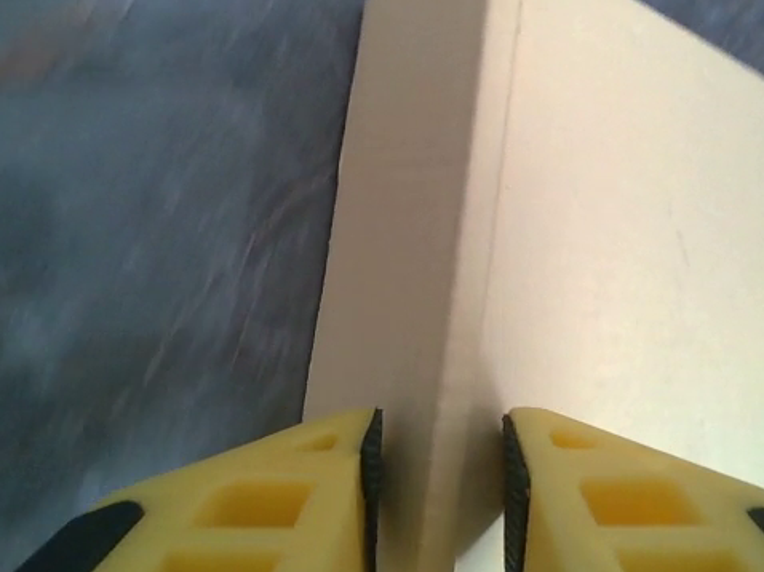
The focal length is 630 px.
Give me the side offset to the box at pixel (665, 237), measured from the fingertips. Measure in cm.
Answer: Just about 4.3 centimetres to the right.
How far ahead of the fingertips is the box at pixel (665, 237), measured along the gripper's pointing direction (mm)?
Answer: Roughly 37 millimetres ahead of the tips.
